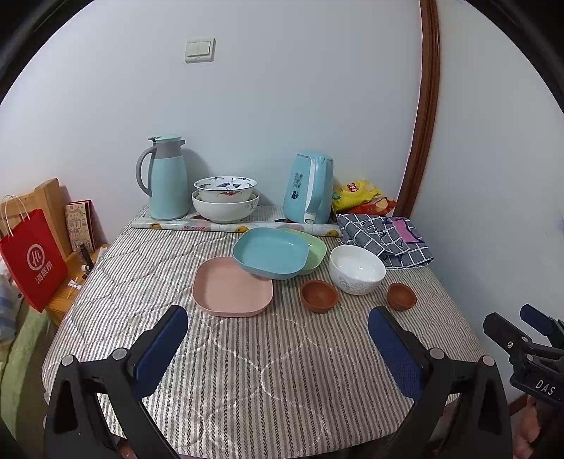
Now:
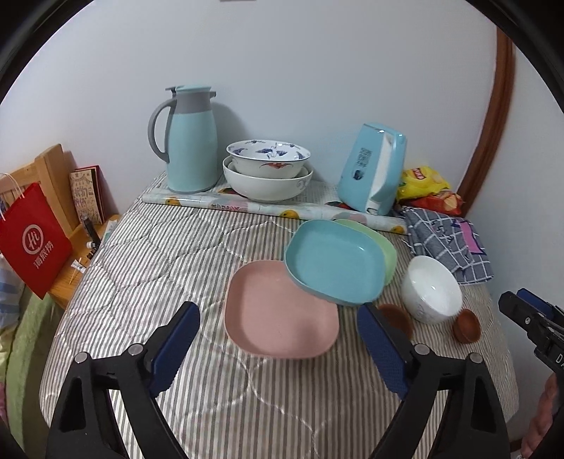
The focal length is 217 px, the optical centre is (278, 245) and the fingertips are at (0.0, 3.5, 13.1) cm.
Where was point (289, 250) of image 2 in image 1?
[236, 247]
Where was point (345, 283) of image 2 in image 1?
[278, 264]
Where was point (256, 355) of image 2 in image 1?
[214, 316]
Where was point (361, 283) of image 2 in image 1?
[290, 264]
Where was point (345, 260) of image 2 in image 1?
[279, 252]
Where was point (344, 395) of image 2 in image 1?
[282, 344]
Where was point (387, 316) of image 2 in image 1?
[316, 288]
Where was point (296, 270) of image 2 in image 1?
[242, 259]
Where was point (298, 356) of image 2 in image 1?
[244, 313]
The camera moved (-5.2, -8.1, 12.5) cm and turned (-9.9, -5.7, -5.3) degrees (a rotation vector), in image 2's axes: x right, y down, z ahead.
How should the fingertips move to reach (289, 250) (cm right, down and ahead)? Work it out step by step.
In image 1: (236, 247)
Lens distortion: small
Corrected for the turn = (236, 247) rotated by (9.9, 5.7, 5.3) degrees = (259, 207)
Disparity in y = 207 - 250 = -43 px
Pixels from centre = 207 - 245 = -38 px
Depth = (focal length * move down - pixels from centre * move ahead) / disparity = (217 * (-8.1) - (-38) * 12.5) / (-43) = (-1757.7 - (-475)) / (-43) = -1282.7 / (-43) = 29.8 cm
Right of the camera = (x - centre x) * depth / focal length = (289 - 278) * 29.8 / 217 = 1.5 cm
Down from the camera = (y - centre y) * depth / focal length = (250 - 245) * 29.8 / 217 = 0.7 cm
From the fingertips = (right, down, depth) - fingertips = (1.5, 0.7, 29.8) - (0.0, 3.5, 13.1) = (1.5, -2.8, 16.7) cm
If I closed now, would that point be between the fingertips? no
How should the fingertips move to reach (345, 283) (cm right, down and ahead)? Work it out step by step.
In image 1: (278, 264)
Lens distortion: small
Corrected for the turn = (278, 264) rotated by (9.9, 5.7, 5.3) degrees = (300, 227)
Disparity in y = 227 - 283 = -56 px
Pixels from centre = 227 - 245 = -18 px
Depth = (focal length * move down - pixels from centre * move ahead) / disparity = (217 * (-8.1) - (-18) * 12.5) / (-56) = (-1757.7 - (-225)) / (-56) = -1532.7 / (-56) = 27.4 cm
Right of the camera ~ 8.9 cm
Down from the camera ~ 5.1 cm
From the fingertips = (right, down, depth) - fingertips = (8.9, 5.1, 27.4) - (0.0, 3.5, 13.1) = (8.9, 1.6, 14.3) cm
If I closed now, would that point be between the fingertips? no
